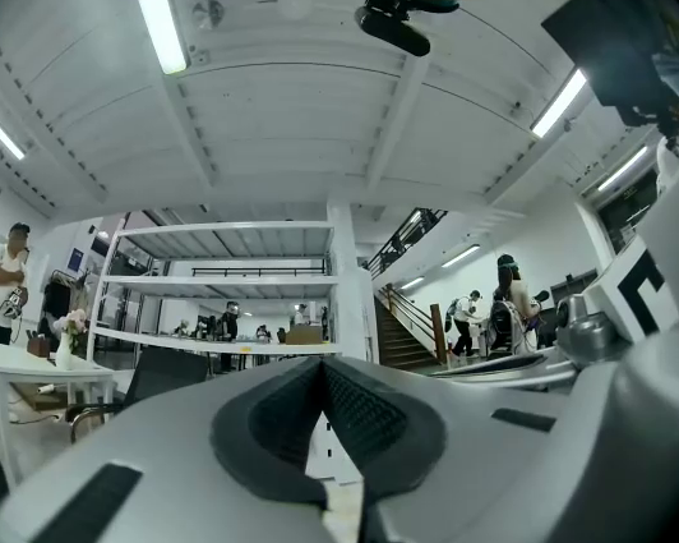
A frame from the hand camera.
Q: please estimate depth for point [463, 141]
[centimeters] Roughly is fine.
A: 171 centimeters
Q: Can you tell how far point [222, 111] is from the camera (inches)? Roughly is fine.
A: 48 inches
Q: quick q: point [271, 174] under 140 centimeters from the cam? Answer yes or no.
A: No
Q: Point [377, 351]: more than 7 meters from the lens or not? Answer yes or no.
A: No
